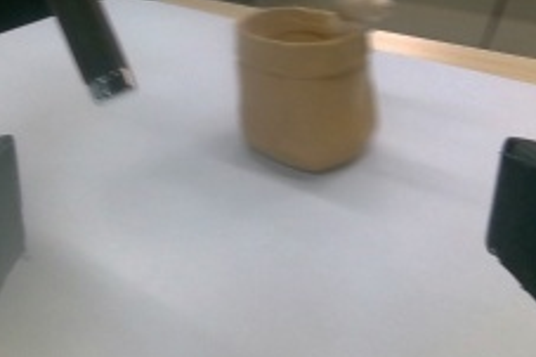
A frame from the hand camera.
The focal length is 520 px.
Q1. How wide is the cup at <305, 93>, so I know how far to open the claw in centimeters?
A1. I'd estimate 7.4 cm.

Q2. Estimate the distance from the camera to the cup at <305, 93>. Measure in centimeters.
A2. 27.5 cm or so.

